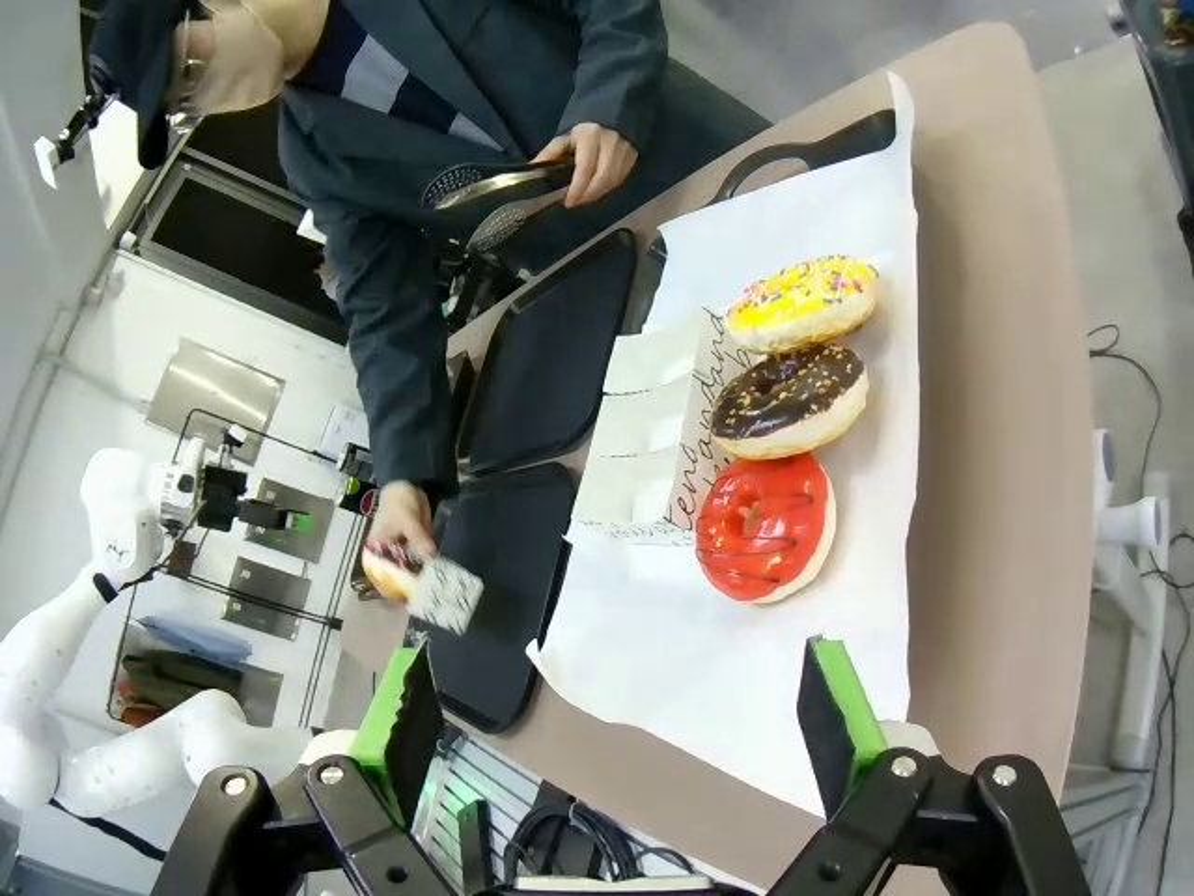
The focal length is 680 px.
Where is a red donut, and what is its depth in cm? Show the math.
Position in the image: (769, 514)
Endpoints: (765, 462), (765, 602)
Size in the image = 602 − 462 = 140 px
True size ≈ 7.9 cm
Depth = focal length × true size / size in the image = 680 × 7.9 / 140 = 38.4 cm
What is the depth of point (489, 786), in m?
0.838
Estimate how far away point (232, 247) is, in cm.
376.4
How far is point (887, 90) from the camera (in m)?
0.442
